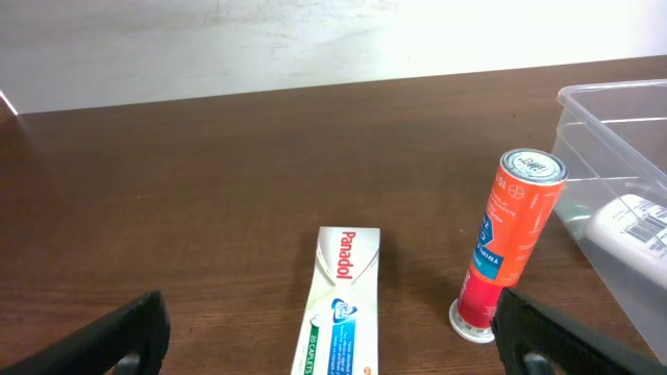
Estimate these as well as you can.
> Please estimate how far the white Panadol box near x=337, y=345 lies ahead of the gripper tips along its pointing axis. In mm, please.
71 mm
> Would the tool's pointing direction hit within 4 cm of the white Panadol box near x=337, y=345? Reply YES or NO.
NO
